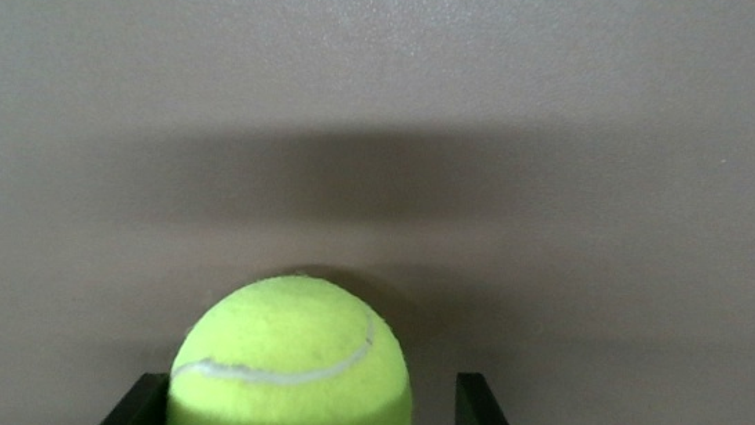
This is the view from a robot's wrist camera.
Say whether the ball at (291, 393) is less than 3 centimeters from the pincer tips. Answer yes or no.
No
